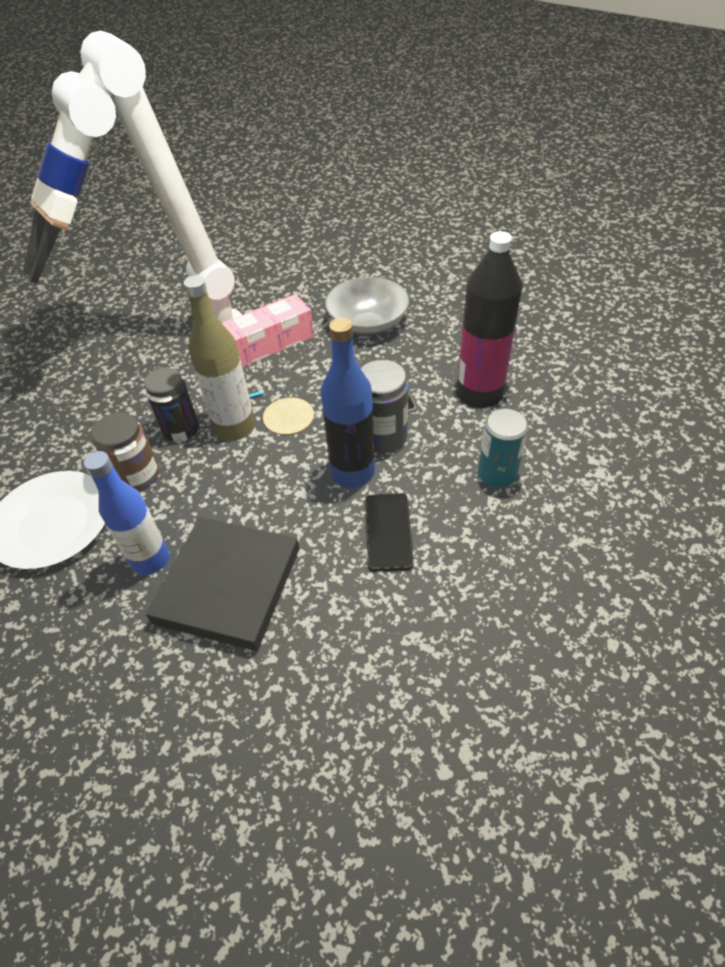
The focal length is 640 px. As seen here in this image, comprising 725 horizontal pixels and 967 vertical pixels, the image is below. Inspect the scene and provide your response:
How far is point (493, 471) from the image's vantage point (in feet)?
3.357

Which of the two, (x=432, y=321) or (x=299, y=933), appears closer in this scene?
(x=299, y=933)

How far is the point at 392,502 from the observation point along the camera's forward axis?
103.2 centimetres

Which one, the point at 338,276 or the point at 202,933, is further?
the point at 338,276

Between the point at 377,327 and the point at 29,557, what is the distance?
734mm

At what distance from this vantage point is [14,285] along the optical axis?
148.9 cm

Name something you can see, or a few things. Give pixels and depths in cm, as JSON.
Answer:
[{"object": "bottle", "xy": [126, 517], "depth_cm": 86.9}, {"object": "jar", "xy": [171, 404], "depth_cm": 107.4}]

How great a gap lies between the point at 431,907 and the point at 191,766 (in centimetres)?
32.4

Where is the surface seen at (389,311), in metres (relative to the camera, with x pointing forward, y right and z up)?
(1.351, 0.057, 0.363)

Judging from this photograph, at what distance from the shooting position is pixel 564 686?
2.757 ft

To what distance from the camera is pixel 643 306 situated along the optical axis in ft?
4.410

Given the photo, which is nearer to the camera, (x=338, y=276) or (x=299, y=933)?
(x=299, y=933)

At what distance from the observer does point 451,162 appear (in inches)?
70.48

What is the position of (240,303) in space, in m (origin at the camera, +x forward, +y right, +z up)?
(1.408, -0.269, 0.395)

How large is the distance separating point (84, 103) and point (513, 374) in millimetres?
822

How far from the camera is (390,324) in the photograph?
126.1 centimetres

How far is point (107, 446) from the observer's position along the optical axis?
3.256ft

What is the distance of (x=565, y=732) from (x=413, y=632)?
0.230 meters
